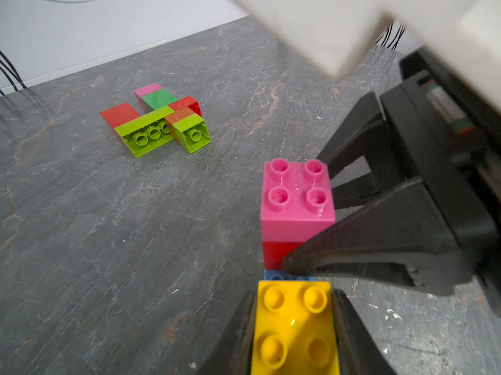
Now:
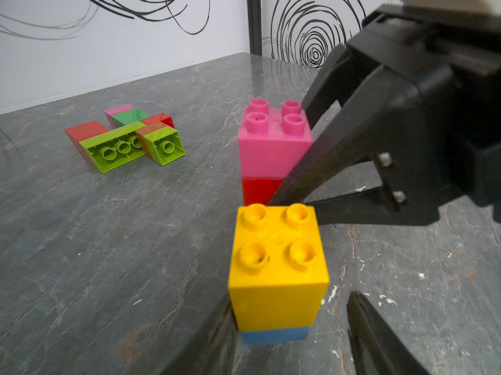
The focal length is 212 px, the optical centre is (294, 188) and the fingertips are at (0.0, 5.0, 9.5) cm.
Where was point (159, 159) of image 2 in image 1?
[186, 146]
